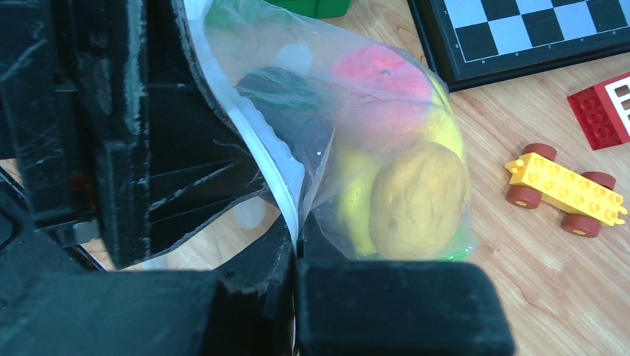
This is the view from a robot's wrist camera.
Which of these is closer to the viewer: the point at 345,141 or the point at 40,216?
point at 40,216

What depth would a depth sensor at the camera report for the point at 590,24? Measure in centimetres. A rough figure will do. Leave out the unit.
31

I want to know how far the point at 236,233 is from the camera. Measure in centimetres. A rough figure will do. Leave out the unit.
30

Looking at this photo, what's the depth of the point at 199,150? Measure in centimetres. A rough figure will do. Leave out the unit.
12

Quick one: depth of the point at 621,235? Measure in centimetres. A rough figure will do. Leave out the unit.
32

Could you estimate how far the point at 493,172 is from the camera? Measure in centimetres. A rough figure will do. Leave out the unit.
32

